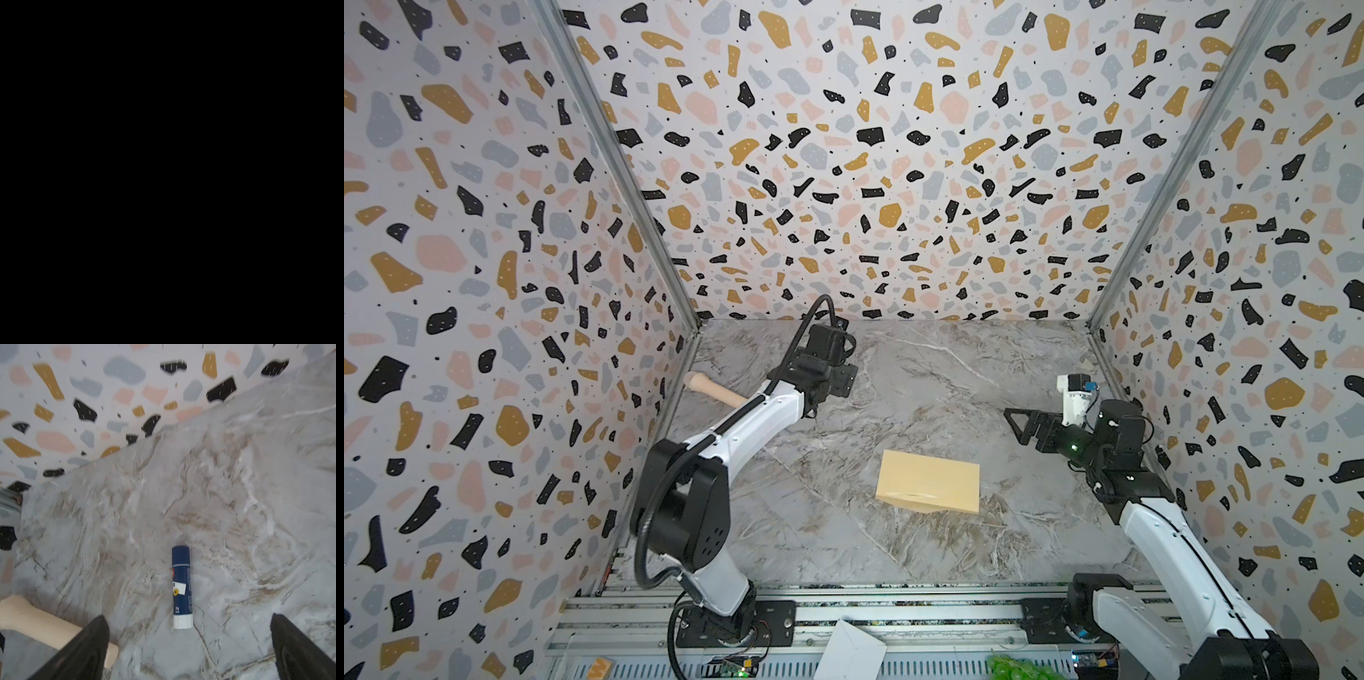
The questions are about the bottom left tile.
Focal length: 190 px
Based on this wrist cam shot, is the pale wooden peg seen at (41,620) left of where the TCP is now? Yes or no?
yes
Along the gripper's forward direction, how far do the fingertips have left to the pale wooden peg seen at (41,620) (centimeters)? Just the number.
13.1
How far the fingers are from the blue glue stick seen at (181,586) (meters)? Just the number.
0.153
